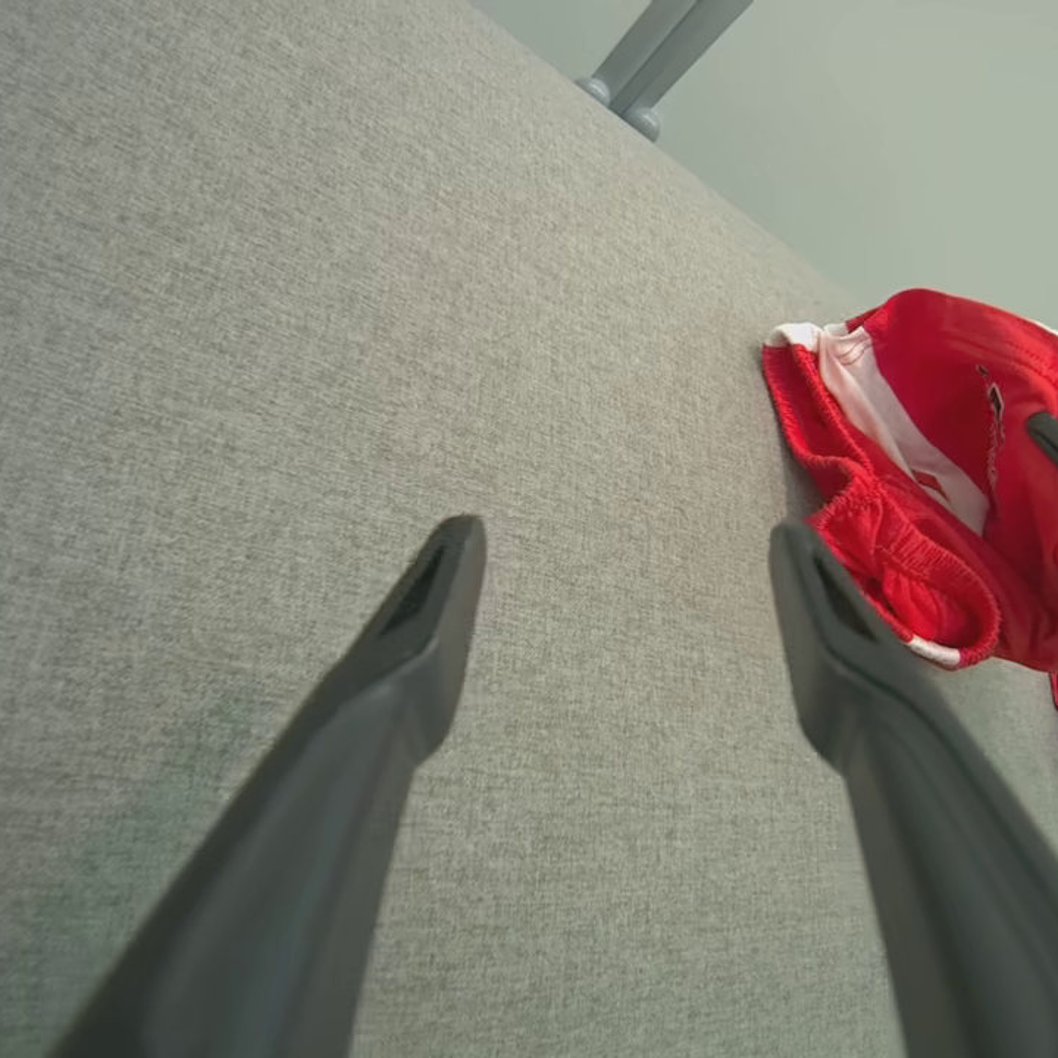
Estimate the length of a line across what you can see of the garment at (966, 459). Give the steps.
Actual size ≈ 17.6 cm
Endpoints: (917, 291), (1026, 665)
Size in pixels = √((1026 − 917)² + (665 − 291)²) = 390 px
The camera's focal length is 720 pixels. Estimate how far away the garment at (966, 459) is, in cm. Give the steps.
Depth = focal length × actual size ÷ size in pixels = 720 × 17.6 ÷ 390 = 32.5 cm
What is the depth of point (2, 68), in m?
0.16
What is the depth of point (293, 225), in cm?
19.5
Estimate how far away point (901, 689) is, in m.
0.08
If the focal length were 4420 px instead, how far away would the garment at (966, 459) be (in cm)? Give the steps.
Depth = focal length × actual size ÷ size in pixels = 4420 × 17.6 ÷ 390 = 199.5 cm
